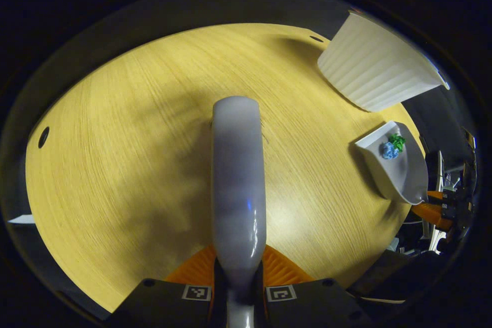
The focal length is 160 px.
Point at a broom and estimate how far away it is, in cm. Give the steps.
Position in the image: (239, 189)
Edge pixels: (212, 225), (266, 225)
Size in pixels = 266 - 212 = 54 px
True size: about 3.6 cm
Distance from the camera = focal length * true size / size in pixels = 160 * 3.6 / 54 = 10.7 cm
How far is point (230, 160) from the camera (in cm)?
10.6
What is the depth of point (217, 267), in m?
0.094
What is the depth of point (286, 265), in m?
0.095
